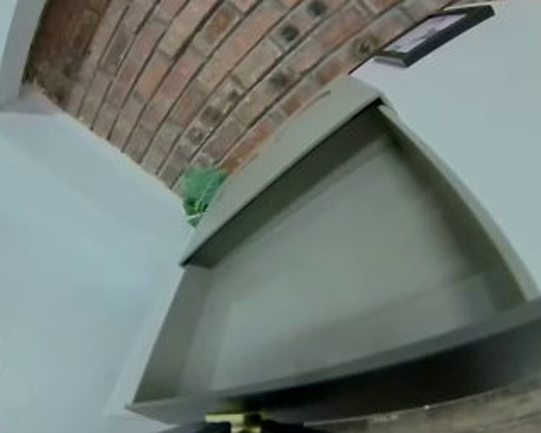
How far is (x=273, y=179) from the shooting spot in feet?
0.652

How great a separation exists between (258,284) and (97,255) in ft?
2.074

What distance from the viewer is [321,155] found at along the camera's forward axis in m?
0.188

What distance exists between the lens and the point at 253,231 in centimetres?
23.8

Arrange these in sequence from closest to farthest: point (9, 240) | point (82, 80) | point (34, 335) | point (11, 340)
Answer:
1. point (11, 340)
2. point (34, 335)
3. point (9, 240)
4. point (82, 80)

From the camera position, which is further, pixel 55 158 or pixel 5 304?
pixel 55 158

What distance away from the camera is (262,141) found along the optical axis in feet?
2.162

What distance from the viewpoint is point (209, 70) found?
1.905ft

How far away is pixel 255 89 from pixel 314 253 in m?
0.537

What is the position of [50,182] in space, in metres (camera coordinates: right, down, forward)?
(-0.538, -0.121, 0.527)

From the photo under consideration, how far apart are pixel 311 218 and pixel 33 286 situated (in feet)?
2.150

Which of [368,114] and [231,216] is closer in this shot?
[368,114]

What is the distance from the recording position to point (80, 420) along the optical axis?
1.099 feet

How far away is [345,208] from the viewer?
0.576ft

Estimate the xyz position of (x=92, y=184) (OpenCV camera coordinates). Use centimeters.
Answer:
(-44.7, -10.6, 58.5)

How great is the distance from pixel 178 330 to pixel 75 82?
2.514ft

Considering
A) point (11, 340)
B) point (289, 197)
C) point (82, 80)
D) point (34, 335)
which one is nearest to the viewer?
point (289, 197)

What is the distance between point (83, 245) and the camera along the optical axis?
602mm

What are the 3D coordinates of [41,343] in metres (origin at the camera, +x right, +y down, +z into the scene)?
(-0.505, 0.245, 0.383)

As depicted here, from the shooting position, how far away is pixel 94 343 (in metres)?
0.466

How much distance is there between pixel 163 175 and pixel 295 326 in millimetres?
704

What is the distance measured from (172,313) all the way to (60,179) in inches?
21.85

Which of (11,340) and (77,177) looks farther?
(77,177)
